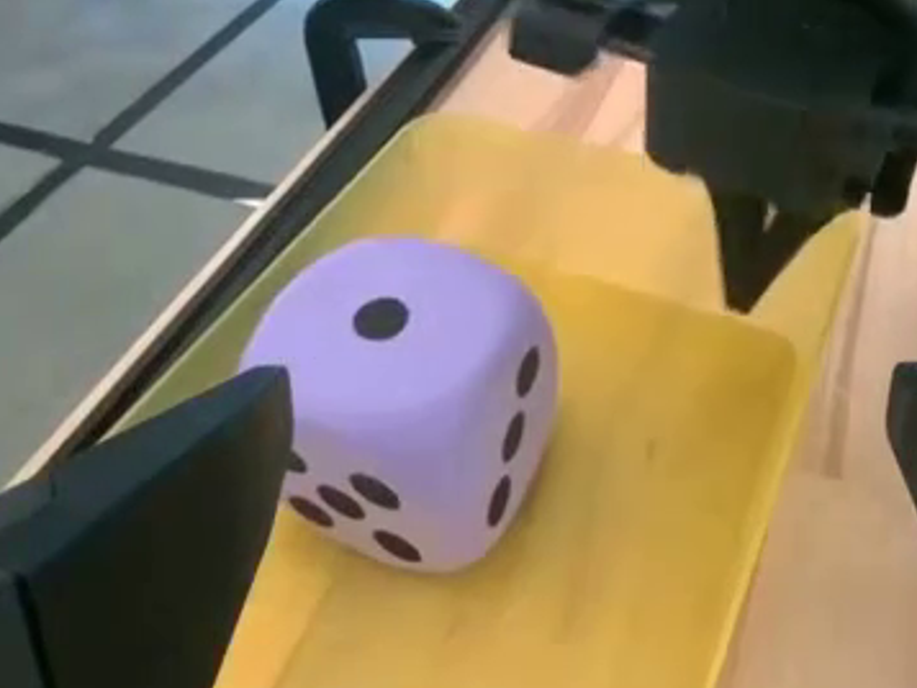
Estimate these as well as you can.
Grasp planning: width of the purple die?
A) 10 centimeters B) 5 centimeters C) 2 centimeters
A)
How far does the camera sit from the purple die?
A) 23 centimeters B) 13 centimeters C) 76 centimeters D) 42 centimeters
A)
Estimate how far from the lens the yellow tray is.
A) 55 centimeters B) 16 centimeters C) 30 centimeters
C)
